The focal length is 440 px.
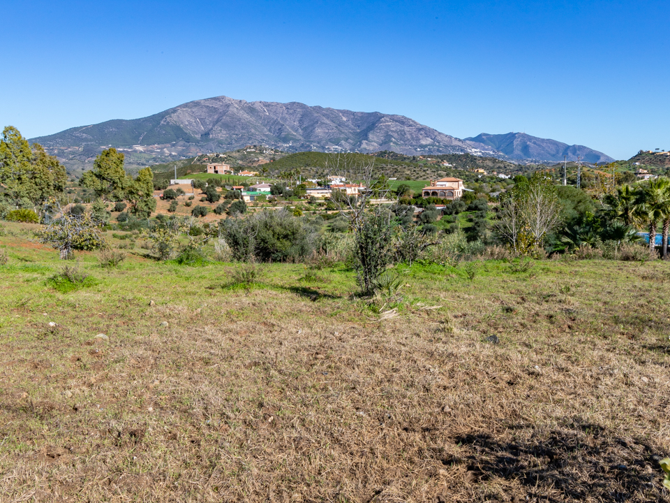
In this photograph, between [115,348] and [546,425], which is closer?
[546,425]

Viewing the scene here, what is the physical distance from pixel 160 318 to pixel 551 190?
19427 mm

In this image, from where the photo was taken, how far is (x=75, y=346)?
5673 millimetres

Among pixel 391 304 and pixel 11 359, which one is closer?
pixel 11 359

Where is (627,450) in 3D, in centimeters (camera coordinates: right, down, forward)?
(213, 146, 314)

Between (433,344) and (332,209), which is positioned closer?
(433,344)

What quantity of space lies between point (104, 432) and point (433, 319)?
4.90 meters

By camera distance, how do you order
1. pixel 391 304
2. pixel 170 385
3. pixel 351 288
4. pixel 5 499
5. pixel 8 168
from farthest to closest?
1. pixel 8 168
2. pixel 351 288
3. pixel 391 304
4. pixel 170 385
5. pixel 5 499

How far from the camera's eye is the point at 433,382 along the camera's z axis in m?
4.49

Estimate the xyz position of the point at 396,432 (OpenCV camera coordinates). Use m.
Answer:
(0.51, 1.49, 3.60)

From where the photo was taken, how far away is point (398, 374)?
474 cm

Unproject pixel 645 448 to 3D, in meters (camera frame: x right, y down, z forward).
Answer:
(2.30, 1.45, 3.18)

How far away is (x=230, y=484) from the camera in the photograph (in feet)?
9.93

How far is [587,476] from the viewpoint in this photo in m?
2.89

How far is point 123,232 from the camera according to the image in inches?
1254

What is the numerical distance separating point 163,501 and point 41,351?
11.8ft

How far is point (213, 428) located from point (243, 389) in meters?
0.73

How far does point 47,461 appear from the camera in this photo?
3306 millimetres

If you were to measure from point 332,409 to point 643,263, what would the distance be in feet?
40.1

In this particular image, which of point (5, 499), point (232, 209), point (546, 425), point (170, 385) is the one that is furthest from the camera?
point (232, 209)

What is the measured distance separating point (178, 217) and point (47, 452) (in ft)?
56.3

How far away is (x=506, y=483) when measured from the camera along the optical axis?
2.90 metres

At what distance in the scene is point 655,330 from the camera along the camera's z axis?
6034mm
